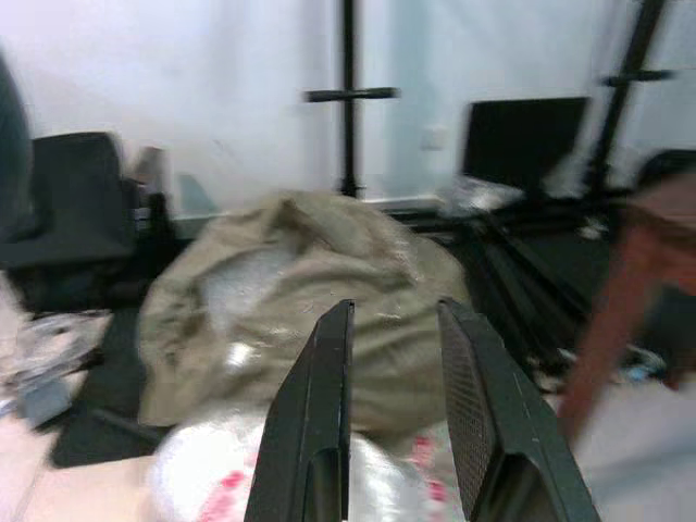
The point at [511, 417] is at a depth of 3 in.
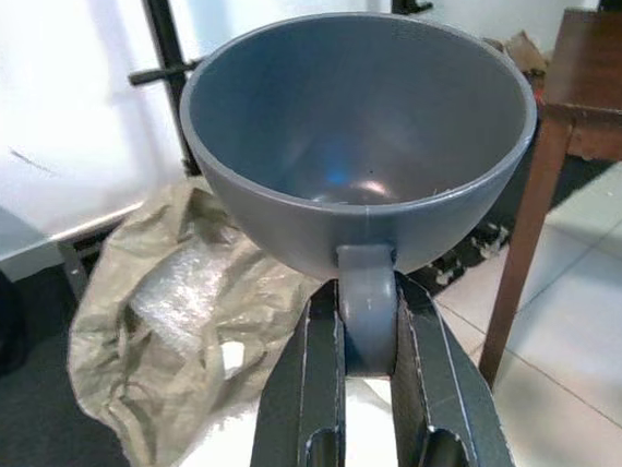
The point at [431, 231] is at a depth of 4 in.
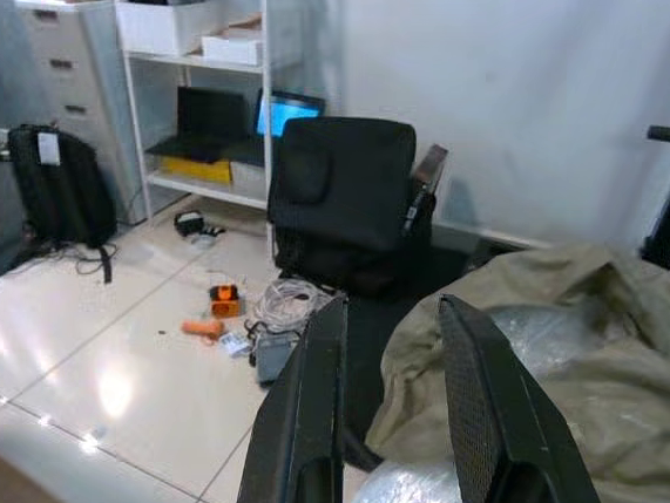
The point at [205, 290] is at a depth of 56 in.
